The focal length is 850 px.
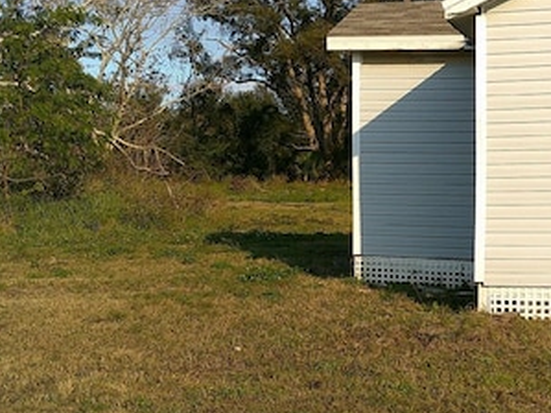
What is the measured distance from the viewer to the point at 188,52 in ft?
124

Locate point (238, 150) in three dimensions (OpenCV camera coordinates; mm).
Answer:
(-1560, -2445, 38028)

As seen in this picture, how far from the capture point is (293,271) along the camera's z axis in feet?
37.5

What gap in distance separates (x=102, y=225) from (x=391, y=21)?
27.2 feet

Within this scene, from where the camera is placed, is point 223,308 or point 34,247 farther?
point 34,247

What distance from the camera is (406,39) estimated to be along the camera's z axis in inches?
390

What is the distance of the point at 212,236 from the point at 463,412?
11.9 meters

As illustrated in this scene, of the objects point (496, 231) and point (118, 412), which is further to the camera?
point (496, 231)

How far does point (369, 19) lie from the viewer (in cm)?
1096

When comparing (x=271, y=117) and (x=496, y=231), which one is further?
(x=271, y=117)

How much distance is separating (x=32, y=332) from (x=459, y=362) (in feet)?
13.1

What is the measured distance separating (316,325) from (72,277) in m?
5.02

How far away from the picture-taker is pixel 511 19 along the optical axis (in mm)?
7701

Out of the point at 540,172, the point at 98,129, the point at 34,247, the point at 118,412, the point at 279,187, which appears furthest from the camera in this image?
the point at 279,187

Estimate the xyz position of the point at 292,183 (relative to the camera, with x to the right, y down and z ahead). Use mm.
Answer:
(722, -938, 35441)

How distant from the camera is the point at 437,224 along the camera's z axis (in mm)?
10061

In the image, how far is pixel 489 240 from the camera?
7827mm

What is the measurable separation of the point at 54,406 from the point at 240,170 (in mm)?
32474

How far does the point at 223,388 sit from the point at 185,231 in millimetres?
12036

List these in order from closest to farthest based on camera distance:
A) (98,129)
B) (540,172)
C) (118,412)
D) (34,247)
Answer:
(118,412) < (540,172) < (34,247) < (98,129)

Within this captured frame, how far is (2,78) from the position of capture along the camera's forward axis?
16.9m

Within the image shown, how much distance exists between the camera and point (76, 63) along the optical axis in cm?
1757

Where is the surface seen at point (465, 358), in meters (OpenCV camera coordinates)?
(1.43, 1.15, 6.28)
